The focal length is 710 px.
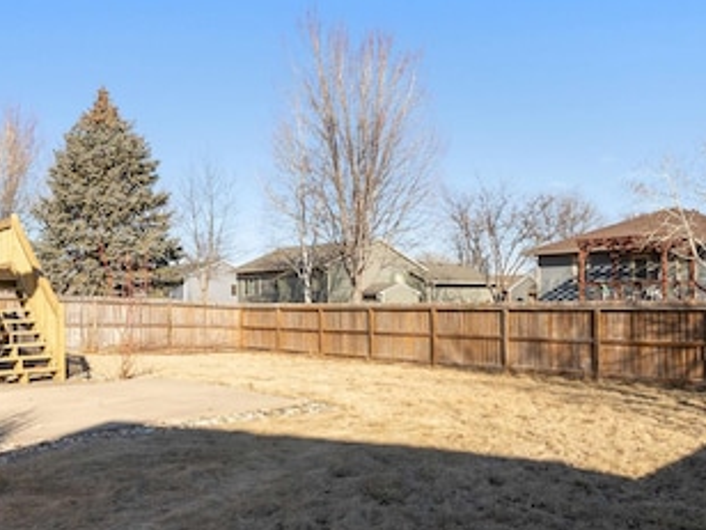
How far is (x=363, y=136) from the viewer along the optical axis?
21366 millimetres

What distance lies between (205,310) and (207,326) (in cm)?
44

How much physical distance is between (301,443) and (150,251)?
79.2 ft

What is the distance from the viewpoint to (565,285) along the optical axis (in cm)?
2476

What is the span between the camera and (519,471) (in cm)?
575

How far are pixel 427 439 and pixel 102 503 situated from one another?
10.1 feet

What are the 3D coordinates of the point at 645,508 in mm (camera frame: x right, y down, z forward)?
(2045, 1700, 4776)

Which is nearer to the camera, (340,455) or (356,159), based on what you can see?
(340,455)

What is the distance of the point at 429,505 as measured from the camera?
4.80 m

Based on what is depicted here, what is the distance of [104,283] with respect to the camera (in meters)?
29.5

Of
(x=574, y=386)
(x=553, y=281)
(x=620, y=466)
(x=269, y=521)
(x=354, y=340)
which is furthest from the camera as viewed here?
(x=553, y=281)

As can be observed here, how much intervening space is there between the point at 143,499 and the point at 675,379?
8.23 metres

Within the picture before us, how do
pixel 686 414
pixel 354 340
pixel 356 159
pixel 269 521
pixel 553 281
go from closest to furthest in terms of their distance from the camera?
pixel 269 521, pixel 686 414, pixel 354 340, pixel 356 159, pixel 553 281

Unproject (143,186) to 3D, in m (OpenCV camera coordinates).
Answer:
(-8.40, -3.18, 30.36)

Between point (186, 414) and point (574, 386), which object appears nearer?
point (186, 414)

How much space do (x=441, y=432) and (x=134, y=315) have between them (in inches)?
558

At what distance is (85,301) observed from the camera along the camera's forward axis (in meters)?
19.5

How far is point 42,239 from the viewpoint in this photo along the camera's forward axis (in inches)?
1178

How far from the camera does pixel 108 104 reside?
1209 inches

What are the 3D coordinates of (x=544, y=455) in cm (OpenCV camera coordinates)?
(175, 173, 632)

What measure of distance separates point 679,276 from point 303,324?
38.7 ft

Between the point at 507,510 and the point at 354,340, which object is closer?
the point at 507,510

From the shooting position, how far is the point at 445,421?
807cm
